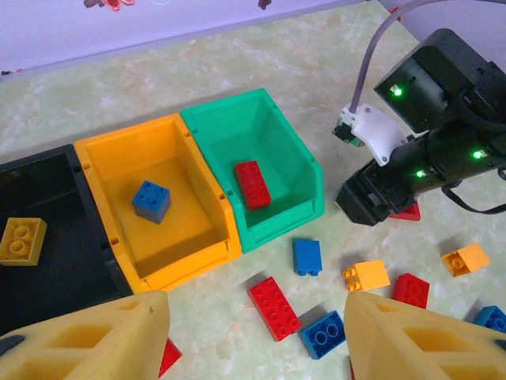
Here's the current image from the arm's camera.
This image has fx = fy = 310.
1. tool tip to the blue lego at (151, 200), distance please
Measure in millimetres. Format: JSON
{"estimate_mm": 284}
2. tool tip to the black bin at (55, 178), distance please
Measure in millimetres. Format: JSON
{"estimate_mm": 339}
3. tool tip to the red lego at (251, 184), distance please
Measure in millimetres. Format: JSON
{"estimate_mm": 316}
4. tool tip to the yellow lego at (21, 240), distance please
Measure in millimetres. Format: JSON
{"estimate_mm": 342}
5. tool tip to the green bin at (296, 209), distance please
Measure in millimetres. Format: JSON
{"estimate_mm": 290}
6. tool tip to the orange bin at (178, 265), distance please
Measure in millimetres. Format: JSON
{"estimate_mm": 247}
